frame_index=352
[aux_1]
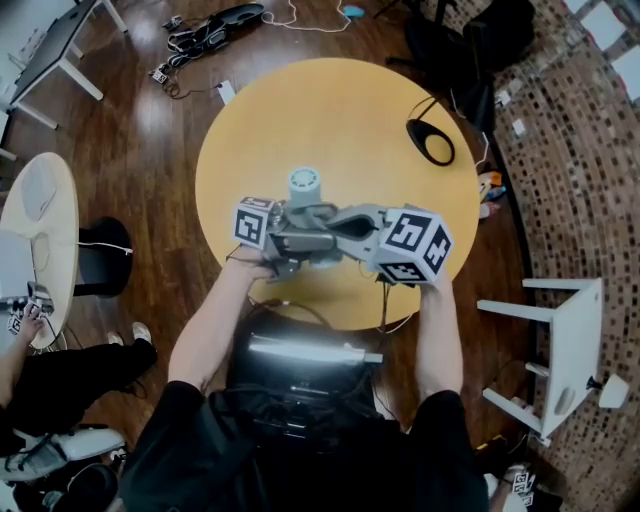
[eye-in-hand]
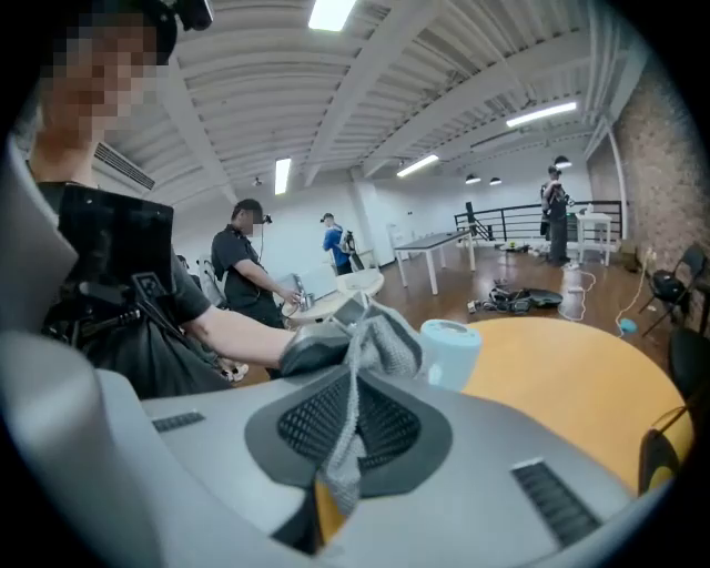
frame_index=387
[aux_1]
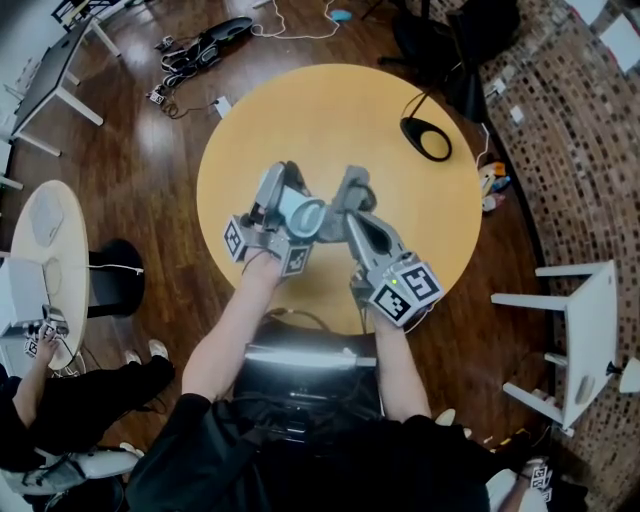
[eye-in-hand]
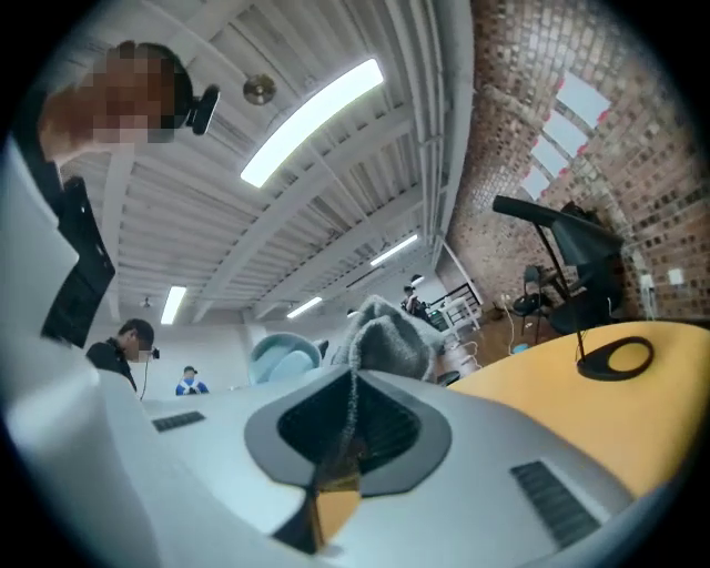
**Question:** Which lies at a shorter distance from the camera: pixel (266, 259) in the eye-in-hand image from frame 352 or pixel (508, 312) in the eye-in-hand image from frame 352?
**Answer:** pixel (508, 312) in the eye-in-hand image from frame 352

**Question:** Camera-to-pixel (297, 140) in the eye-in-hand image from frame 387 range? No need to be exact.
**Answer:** 0.9 m

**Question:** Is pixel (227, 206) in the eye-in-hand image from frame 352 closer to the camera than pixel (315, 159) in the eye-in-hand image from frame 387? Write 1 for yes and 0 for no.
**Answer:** 0

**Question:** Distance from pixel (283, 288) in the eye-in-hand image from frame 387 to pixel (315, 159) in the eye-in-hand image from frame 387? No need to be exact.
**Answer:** 2.9 m

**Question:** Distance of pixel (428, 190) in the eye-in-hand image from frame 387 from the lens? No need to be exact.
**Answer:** 2.4 m

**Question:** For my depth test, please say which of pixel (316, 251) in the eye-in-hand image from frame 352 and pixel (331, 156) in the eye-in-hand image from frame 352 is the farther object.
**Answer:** pixel (316, 251) in the eye-in-hand image from frame 352

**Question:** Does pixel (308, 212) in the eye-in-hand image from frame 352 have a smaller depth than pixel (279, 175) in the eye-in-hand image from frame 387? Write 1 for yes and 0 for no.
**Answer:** 0

